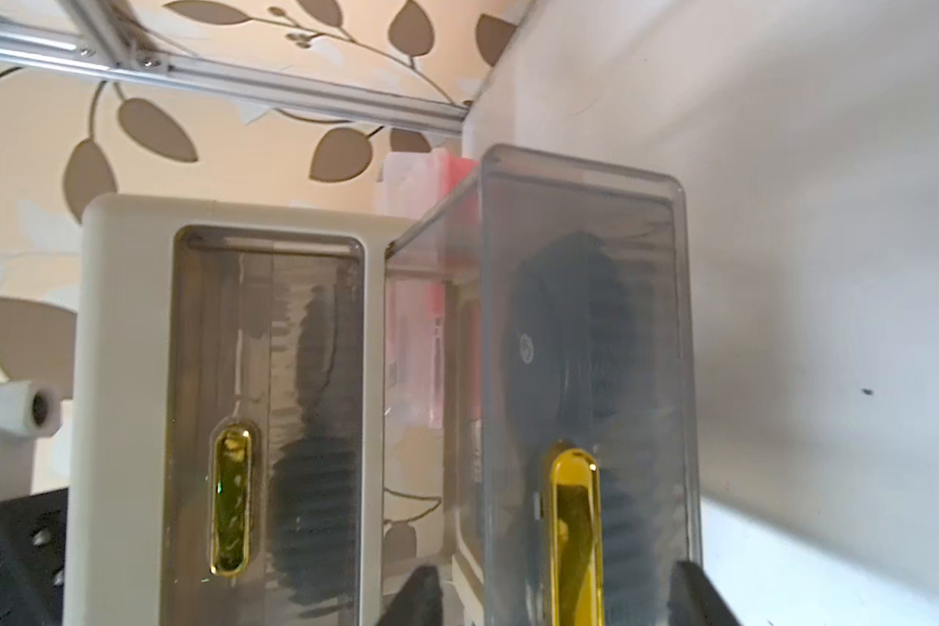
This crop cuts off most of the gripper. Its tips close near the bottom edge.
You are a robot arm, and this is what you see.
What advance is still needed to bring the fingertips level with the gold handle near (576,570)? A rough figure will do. Looks like 0.02 m.
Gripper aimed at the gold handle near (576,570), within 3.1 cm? yes
